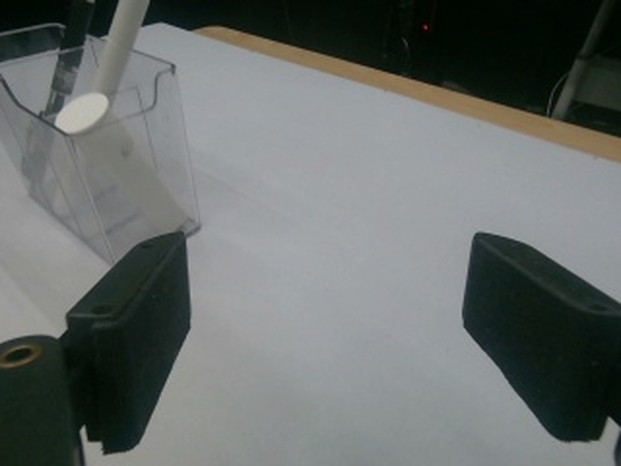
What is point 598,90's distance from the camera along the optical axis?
1.467 meters

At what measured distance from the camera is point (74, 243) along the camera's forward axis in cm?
24.9

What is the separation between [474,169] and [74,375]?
32.3 cm

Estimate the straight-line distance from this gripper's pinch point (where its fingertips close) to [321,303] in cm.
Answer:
11.4

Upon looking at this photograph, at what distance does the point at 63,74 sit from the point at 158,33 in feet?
1.358

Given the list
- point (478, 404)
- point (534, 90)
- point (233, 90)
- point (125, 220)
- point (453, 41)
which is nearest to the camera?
point (478, 404)

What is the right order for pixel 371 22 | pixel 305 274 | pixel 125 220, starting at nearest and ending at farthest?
pixel 125 220, pixel 305 274, pixel 371 22

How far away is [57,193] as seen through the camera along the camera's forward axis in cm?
22.9

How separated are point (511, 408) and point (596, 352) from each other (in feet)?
0.439

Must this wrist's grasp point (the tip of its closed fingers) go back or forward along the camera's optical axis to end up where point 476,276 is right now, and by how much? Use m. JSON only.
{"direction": "back", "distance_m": 0.018}

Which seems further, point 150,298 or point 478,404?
point 478,404

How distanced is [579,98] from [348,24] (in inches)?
33.45

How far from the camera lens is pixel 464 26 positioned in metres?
1.836

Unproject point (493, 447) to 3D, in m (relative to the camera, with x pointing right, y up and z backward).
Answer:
(0.072, -0.084, -0.170)

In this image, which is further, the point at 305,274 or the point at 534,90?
the point at 534,90

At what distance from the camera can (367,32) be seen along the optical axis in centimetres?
161.3

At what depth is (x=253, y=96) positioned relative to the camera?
0.429 metres

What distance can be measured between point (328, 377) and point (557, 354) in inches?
5.11

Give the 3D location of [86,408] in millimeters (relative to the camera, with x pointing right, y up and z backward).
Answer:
(-34, -27, -62)

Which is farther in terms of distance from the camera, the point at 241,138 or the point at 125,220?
the point at 241,138

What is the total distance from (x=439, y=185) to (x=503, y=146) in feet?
0.299

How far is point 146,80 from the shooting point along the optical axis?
220 millimetres

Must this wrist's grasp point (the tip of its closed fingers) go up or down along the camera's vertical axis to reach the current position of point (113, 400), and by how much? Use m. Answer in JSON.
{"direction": "down", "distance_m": 0.020}

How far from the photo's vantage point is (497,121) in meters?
0.436

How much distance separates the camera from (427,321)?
0.217 m

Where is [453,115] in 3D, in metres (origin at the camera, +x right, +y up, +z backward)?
(0.134, 0.111, -0.407)

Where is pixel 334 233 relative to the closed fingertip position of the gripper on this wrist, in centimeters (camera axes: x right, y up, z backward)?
(1.3, 0.6, -15.5)
